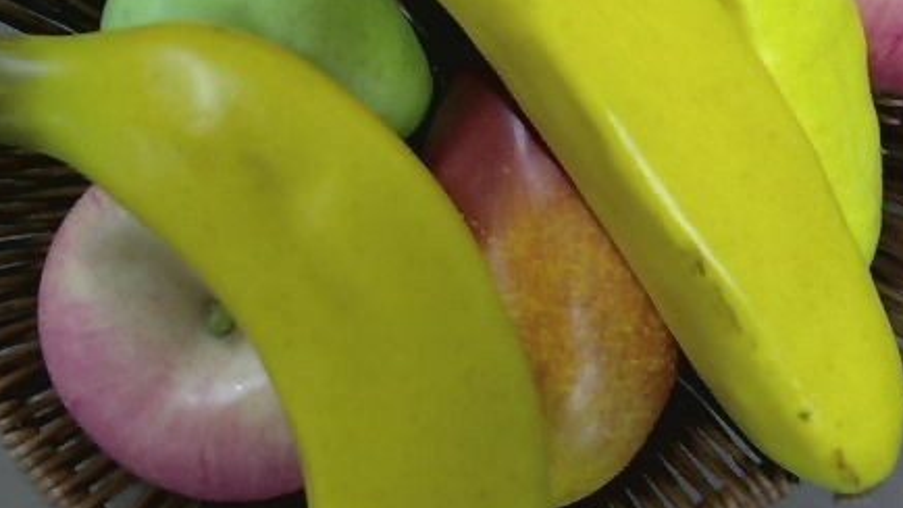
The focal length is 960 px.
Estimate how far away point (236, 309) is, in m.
0.141
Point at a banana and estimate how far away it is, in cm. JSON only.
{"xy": [627, 65], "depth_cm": 17.7}
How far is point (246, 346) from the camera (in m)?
0.197
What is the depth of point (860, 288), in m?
0.180
